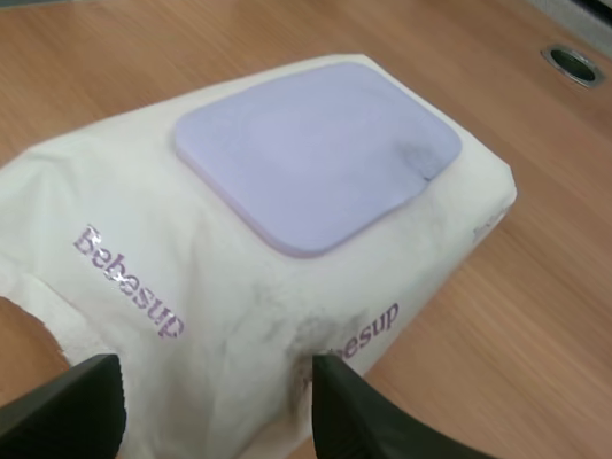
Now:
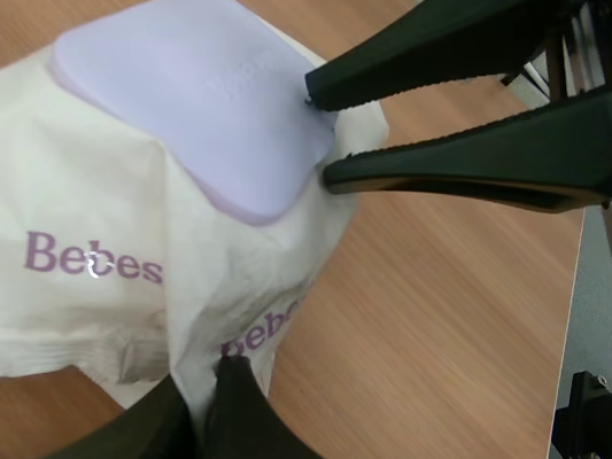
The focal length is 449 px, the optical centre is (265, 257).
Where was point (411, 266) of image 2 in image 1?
[526, 294]
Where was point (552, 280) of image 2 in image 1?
out of view
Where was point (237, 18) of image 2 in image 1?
[338, 75]
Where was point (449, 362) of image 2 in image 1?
[572, 398]
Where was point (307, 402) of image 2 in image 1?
hidden
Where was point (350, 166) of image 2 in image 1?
moved
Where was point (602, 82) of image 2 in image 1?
out of view
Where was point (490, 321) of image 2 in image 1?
out of view
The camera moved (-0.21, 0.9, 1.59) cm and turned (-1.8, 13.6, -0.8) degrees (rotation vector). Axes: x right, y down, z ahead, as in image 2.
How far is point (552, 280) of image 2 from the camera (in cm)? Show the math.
Match in image 1: out of view, so can't triangulate
Depth by eye ~ 34.3 cm
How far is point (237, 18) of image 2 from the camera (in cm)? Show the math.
Match in image 1: (338, 75)
Lens distortion: small
Corrected for the turn = (338, 75) rotated by (1.8, -13.6, 0.8) degrees = (234, 61)
Parallax in y = 61 - 18 = 43 px
Pixels from centre = 61 - 257 = -196 px
Depth = (focal length * move down - pixels from centre * move ahead) / parallax = (449 * 0.9 - (-196) * 1.59) / 43 = (404.1 - (-311.64)) / 43 = 715.74 / 43 = 16.6 cm
